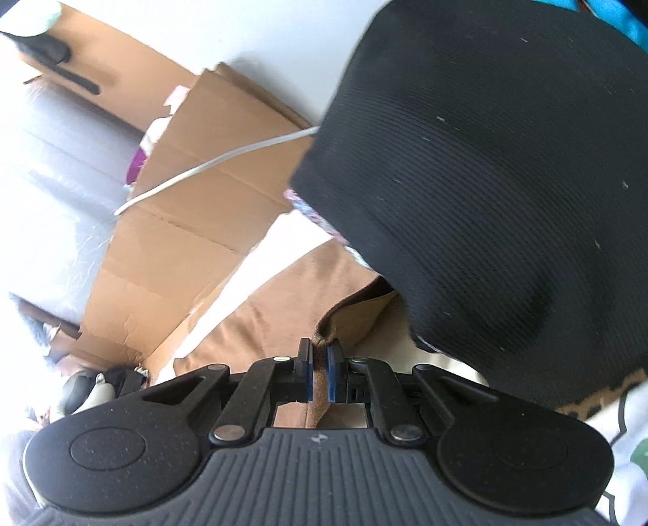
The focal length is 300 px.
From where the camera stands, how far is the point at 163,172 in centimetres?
33.4

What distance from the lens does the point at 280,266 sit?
33.7cm

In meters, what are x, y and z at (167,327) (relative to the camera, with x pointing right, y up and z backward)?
(-0.346, -0.112, -0.590)

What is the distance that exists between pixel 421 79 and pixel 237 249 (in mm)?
391

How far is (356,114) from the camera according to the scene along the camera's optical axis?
0.507 feet

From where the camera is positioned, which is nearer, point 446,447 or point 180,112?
point 446,447

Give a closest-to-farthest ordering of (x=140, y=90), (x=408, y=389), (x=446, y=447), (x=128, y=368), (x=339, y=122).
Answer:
(x=446, y=447) → (x=408, y=389) → (x=339, y=122) → (x=140, y=90) → (x=128, y=368)

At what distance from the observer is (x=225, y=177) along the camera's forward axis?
365 millimetres

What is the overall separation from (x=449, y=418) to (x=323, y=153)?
0.157 meters

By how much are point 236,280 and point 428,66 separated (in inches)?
14.37

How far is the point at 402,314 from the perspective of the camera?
20.9cm

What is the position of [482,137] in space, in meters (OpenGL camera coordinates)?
(0.067, 0.060, -0.106)

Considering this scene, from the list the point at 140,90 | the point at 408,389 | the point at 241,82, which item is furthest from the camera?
the point at 140,90

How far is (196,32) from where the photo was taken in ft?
0.917

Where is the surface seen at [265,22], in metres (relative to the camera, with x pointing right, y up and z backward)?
(-0.067, 0.286, -0.242)

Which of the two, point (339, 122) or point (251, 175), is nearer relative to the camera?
point (339, 122)

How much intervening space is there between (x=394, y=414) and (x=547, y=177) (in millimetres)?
105

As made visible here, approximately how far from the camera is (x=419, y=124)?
12.4 cm

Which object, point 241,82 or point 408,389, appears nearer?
point 408,389

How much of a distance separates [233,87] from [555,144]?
312mm

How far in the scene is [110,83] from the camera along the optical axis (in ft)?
1.256

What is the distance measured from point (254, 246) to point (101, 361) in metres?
0.630

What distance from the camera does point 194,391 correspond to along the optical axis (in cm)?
7.0
